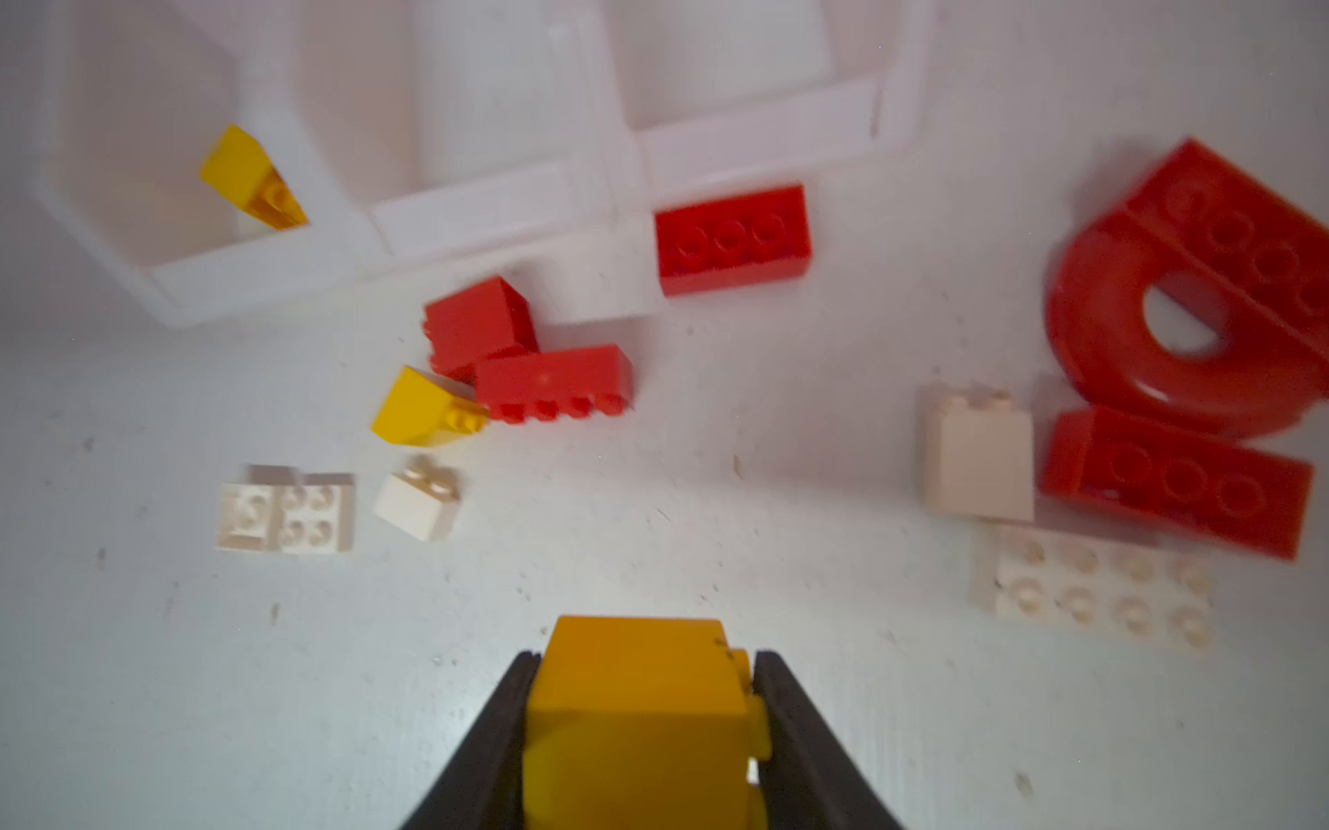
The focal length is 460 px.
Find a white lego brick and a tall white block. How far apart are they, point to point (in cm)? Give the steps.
White lego brick: pixel (1101, 588), depth ≈ 16.0 cm
Tall white block: pixel (978, 457), depth ≈ 17.6 cm
Offset across the image ≈ 5.1 cm
Depth offset = 17.6 - 16.0 = 1.6 cm
Straight-line distance = √(offset across the image² + depth offset²) = √(5.1² + 1.6²) = 5.3 cm
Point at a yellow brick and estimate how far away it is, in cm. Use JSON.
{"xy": [637, 718], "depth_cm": 7.6}
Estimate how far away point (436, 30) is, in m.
0.26
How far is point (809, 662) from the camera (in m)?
0.19
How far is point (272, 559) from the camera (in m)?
0.25
